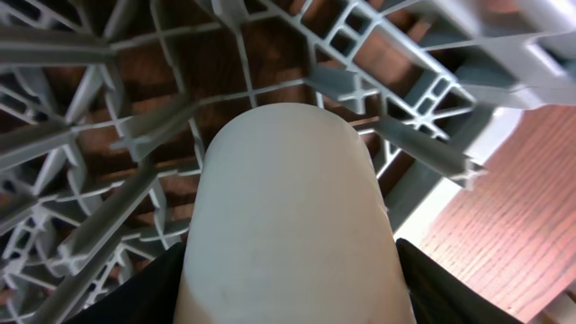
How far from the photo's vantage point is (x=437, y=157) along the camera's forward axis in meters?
0.120

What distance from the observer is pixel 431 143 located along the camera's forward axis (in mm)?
129

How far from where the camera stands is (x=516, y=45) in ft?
0.359

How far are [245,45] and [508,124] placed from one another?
16.0 cm

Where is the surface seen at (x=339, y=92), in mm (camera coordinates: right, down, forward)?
(19, -23, 100)

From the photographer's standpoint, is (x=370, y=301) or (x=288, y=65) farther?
(x=288, y=65)

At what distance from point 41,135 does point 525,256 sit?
361mm

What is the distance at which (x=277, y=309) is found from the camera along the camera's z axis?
0.061m

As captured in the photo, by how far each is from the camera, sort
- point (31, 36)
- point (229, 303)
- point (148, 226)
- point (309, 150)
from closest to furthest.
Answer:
point (229, 303) → point (309, 150) → point (31, 36) → point (148, 226)

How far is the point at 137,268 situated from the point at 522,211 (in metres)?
0.296

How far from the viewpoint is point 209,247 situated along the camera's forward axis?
0.241ft

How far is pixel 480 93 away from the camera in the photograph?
161mm

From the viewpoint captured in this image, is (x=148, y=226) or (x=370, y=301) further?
(x=148, y=226)

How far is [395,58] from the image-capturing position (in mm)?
179

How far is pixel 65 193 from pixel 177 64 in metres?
0.105

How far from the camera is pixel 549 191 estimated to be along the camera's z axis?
227 millimetres

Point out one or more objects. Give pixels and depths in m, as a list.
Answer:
- pale-green cup (288, 207): 0.073 m

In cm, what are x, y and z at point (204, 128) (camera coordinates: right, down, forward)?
(-5.0, -2.0, 18.1)
